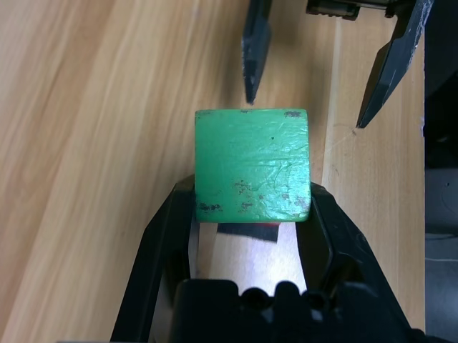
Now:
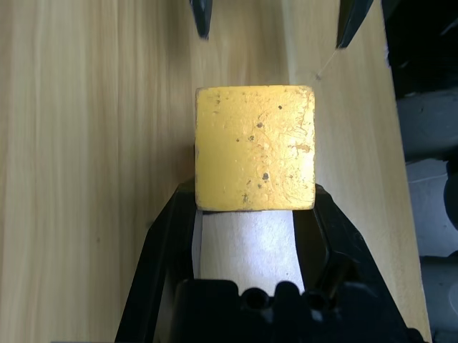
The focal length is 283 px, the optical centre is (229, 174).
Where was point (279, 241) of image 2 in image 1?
[287, 276]
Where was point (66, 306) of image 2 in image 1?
[79, 287]
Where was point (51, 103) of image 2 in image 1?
[114, 106]
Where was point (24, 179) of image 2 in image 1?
[75, 164]
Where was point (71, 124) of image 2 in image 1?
[126, 127]
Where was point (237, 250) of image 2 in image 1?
[245, 274]
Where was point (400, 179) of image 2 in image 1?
[416, 245]
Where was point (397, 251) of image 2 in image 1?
hidden
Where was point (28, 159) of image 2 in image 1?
[83, 148]
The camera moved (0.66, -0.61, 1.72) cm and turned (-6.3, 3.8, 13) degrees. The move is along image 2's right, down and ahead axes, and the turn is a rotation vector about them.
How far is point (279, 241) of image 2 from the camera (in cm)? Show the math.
Same point in image 1: (287, 276)
Lens distortion: small
Corrected for the turn = (287, 276) rotated by (6.3, -3.8, -13) degrees = (283, 228)
Disparity in y = 228 - 241 = -13 px
Pixels from centre = 228 - 174 = 54 px
Depth = (focal length × move down - pixels from centre × move ahead) / disparity = (283 × (-0.61) - 54 × 1.72) / (-13) = (-172.63 - 92.88) / (-13) = -265.51 / (-13) = 20.4 cm
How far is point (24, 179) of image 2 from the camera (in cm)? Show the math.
Same point in image 1: (75, 164)
Lens distortion: small
Corrected for the turn = (75, 164) rotated by (6.3, -3.8, -13) degrees = (48, 171)
Disparity in x = 48 - 24 = 24 px
Pixels from centre = 48 - 229 = -181 px
Depth = (focal length × move right - pixels from centre × move ahead) / disparity = (283 × 0.66 - (-181) × 1.72) / 24 = (186.78 - (-311.32)) / 24 = 498.1 / 24 = 20.8 cm
